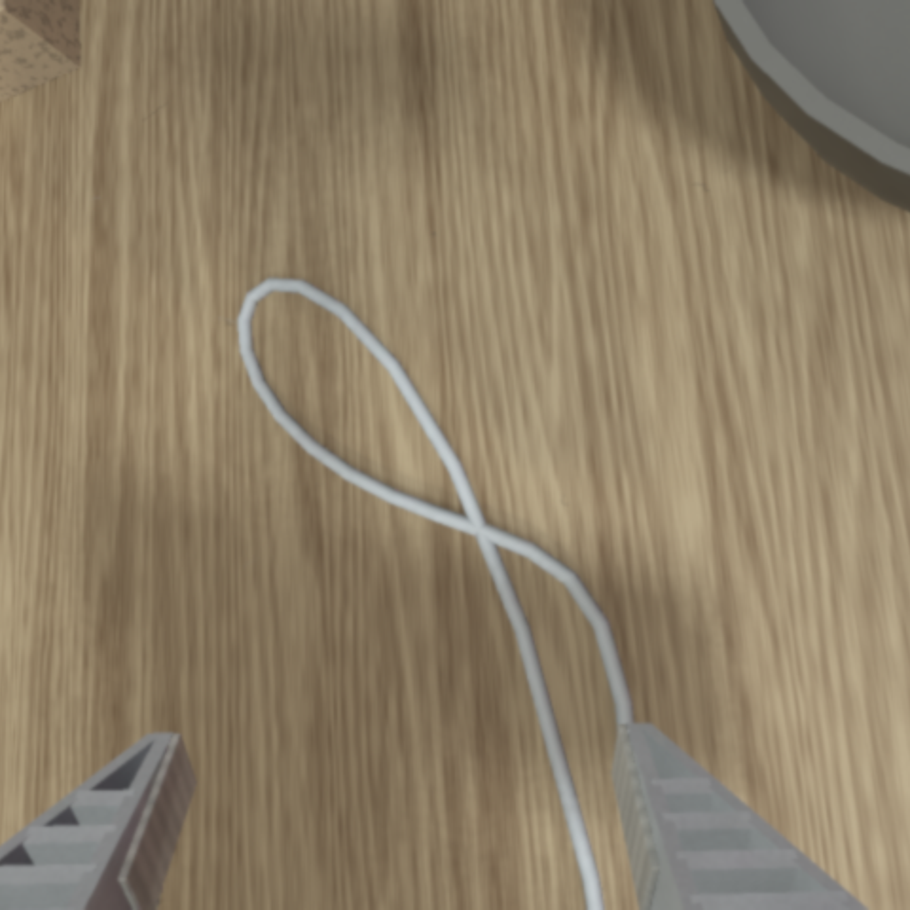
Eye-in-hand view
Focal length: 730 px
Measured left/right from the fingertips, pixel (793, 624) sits 7 cm to the right.
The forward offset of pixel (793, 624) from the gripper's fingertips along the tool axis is 3 cm.
